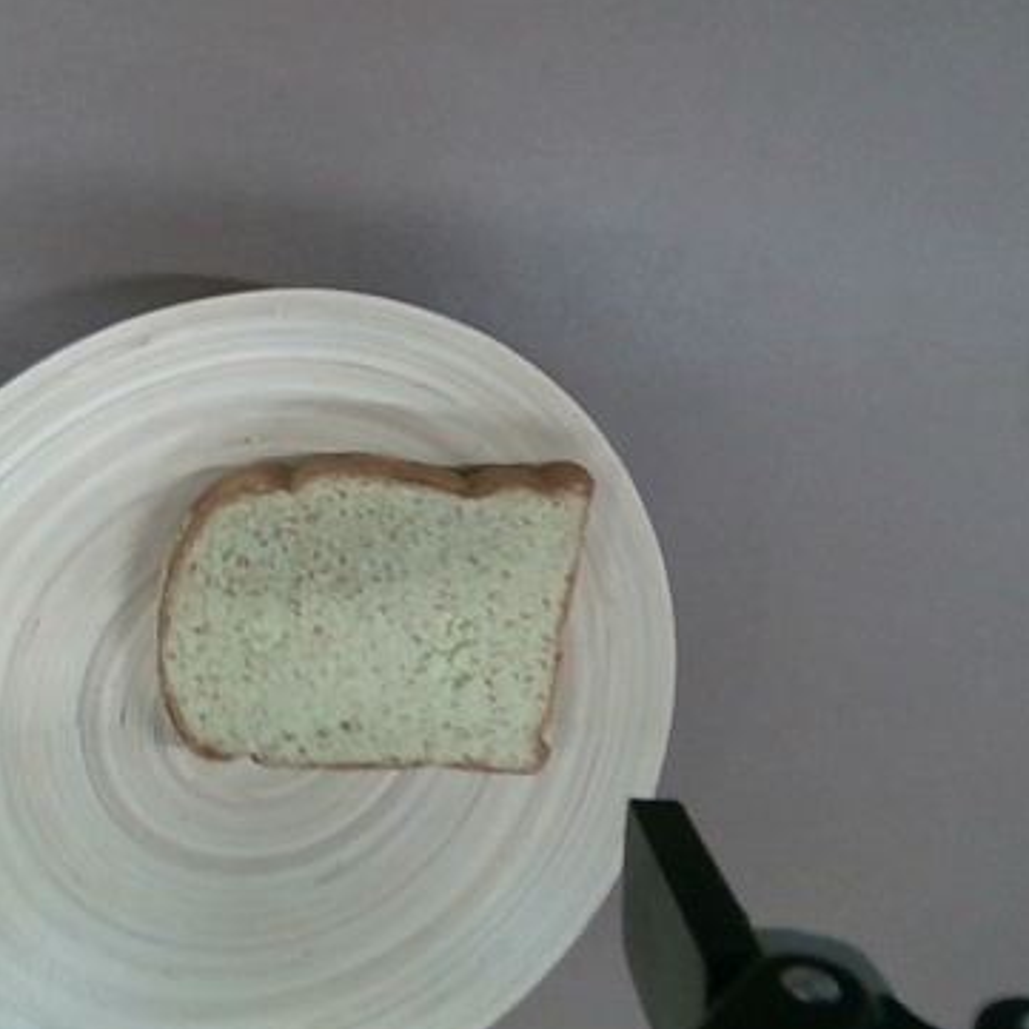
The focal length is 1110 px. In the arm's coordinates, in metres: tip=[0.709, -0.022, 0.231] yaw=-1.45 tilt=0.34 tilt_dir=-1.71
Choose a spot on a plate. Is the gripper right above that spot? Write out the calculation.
Plate: at (218, 939)
Spot straight below the gripper: (127, 532)
Offset right in the picture ≈ 0.024 m
Offset up in the picture ≈ -0.159 m
Picture right, in the arm's axes = (cos(yaw), sin(yaw)) = (cos(-1.45), sin(-1.45)) = (0.121, -0.993)
Picture up, in the arm's axes = (-sin(yaw), cos(yaw)) = (0.993, 0.121)
Move = offset right * picture right + offset up * picture up = 0.024 * (0.121, -0.993) + (-0.159) * (0.993, 0.121) = (-0.155, -0.043) m
Target = tip + move = (0.709, -0.022) + (-0.155, -0.043) = (0.554, -0.065) m
Distance to move = sqrt((-0.155)^2 + (-0.043)^2) = 0.161 m
Lined up (within 0.02 m)? 0.161 >= 0.02, so no
